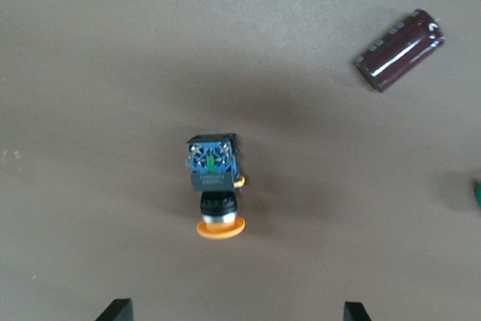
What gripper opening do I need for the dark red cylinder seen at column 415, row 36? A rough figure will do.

Approx. 0.03 m.

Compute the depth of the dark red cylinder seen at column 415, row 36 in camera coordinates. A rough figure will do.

Approx. 0.23 m.

